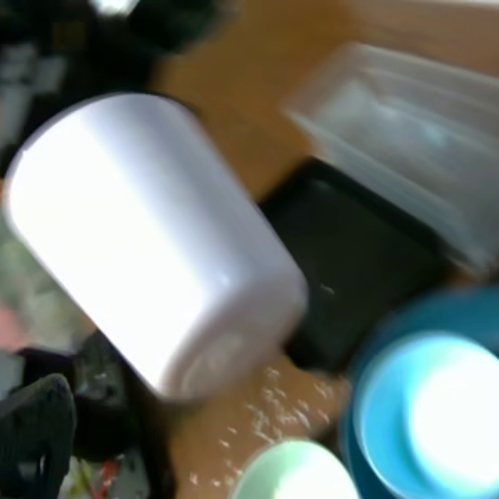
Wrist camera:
Q: Would a person facing the camera need to reach to their left to get the black tray near x=365, y=250?
A: Yes.
Q: A puck slides from the black tray near x=365, y=250 horizontally toward the left border of the image. Will it go over the image's central vertical line?
A: Yes.
